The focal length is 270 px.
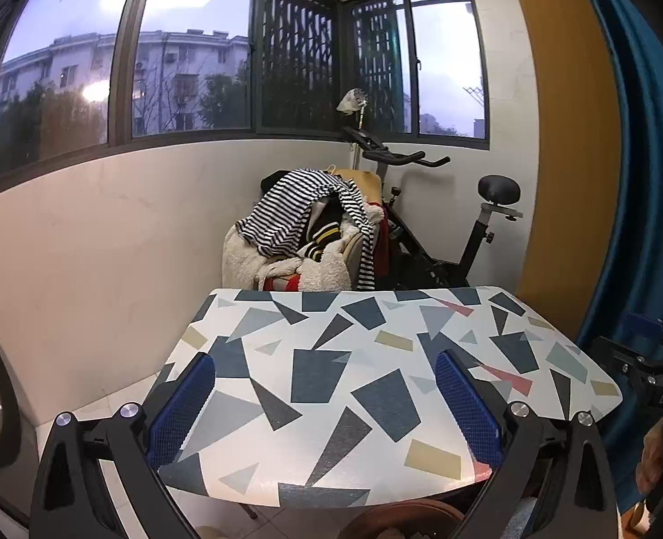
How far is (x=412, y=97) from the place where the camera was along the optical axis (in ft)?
4.744

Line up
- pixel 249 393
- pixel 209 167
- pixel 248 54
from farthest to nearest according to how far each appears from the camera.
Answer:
pixel 248 54 → pixel 209 167 → pixel 249 393

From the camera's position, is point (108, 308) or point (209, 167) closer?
point (108, 308)

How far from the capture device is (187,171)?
0.971m

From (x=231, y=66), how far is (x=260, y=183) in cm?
71.3

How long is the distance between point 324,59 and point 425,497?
2230 millimetres

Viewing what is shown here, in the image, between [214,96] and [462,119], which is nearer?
[214,96]

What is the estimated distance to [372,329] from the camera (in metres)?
0.617

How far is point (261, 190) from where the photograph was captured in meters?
1.275

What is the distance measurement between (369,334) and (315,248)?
1.577 feet

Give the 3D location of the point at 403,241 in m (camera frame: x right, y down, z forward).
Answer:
(0.372, -0.144, 1.374)

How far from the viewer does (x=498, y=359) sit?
0.484m

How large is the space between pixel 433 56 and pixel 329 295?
1635 mm

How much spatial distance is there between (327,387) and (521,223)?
50.69 inches

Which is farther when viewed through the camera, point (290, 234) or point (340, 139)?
point (340, 139)

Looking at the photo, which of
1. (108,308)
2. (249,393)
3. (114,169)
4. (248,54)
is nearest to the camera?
(249,393)

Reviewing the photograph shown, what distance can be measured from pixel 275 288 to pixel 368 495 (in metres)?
0.833

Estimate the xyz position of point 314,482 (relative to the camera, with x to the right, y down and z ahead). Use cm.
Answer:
(-1.9, 27.8, 27.7)

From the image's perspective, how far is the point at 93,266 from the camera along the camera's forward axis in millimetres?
755

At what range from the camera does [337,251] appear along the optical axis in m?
0.918

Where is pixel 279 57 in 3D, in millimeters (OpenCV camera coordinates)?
(-305, -1304, 1287)

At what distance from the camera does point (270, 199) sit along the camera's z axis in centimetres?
108.5

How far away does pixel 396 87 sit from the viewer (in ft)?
5.172
